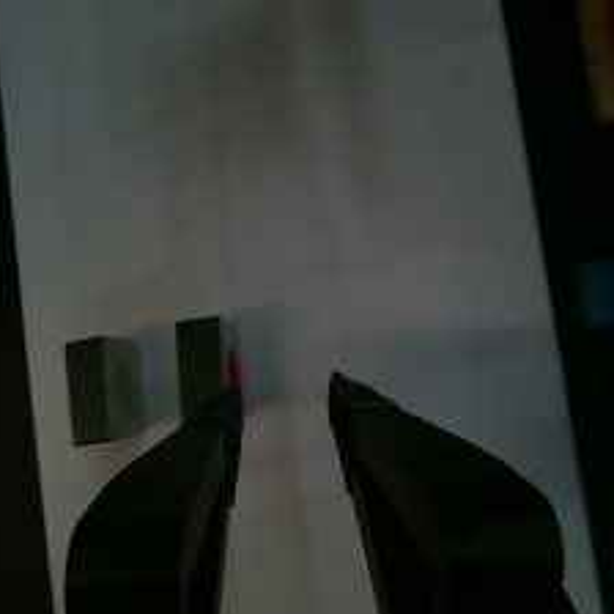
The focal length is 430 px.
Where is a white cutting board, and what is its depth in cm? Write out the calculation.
Pixel: (327, 165)
Edges: (31, 367), (549, 314)
Size in pixels = √((549 - 31)² + (367 - 314)²) = 521 px
Physical size ≈ 27.7 cm
Distance = focal length × physical size / size in pixels = 430 × 27.7 / 521 = 22.9 cm
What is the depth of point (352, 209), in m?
0.22
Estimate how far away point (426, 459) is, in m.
0.09
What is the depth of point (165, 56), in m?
0.24
